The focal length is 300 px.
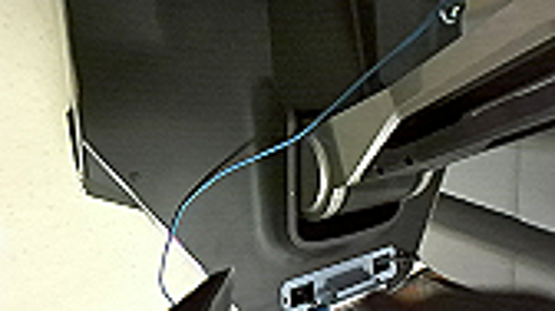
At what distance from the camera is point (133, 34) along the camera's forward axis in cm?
32.5

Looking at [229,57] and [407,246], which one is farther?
[407,246]

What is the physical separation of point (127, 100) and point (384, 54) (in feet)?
1.284

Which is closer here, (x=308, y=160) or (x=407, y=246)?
(x=308, y=160)

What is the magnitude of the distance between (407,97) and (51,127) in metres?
0.589

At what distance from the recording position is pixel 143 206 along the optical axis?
0.329 meters

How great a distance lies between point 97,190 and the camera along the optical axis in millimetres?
351

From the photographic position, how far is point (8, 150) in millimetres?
520

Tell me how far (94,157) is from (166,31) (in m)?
0.158

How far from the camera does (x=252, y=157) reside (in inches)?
14.35

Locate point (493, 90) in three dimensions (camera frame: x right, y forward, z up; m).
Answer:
(0.147, 0.203, 0.044)

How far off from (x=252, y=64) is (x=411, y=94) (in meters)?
0.202

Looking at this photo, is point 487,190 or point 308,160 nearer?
point 308,160

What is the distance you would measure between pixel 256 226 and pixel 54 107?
433mm

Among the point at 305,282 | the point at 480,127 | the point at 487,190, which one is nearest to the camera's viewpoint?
the point at 480,127

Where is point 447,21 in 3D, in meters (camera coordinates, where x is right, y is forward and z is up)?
(0.312, 0.548, 0.246)

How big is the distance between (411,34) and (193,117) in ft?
1.308

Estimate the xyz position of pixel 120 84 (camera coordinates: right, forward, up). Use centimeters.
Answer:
(-16.9, 32.2, 7.7)

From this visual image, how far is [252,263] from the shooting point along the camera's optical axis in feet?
1.261

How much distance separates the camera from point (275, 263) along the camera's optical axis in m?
0.399

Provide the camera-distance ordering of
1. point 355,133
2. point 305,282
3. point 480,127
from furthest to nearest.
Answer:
point 305,282, point 355,133, point 480,127

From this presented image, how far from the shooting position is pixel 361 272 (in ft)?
1.541

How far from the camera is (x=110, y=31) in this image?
316mm
